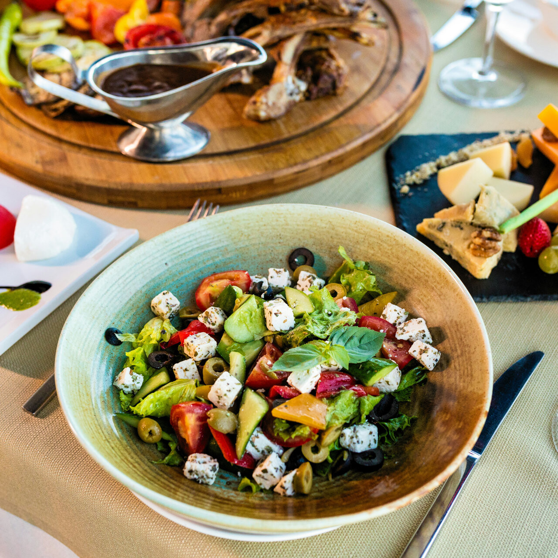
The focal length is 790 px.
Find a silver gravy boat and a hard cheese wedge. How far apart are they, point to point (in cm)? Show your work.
Silver gravy boat: at (159, 107), depth ≈ 64.5 cm
Hard cheese wedge: at (458, 245), depth ≈ 58.8 cm
Gap in the image plane ≈ 25.8 cm
Depth gap = 64.5 − 58.8 = 5.7 cm
Total distance = √(gap in the image plane² + depth gap²) = √(25.8² + 5.7²) = 26.4 cm
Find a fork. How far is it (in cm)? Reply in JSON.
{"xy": [50, 383], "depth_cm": 51.4}
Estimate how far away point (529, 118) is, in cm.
74.3
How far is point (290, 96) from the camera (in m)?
0.71
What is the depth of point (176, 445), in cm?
45.4
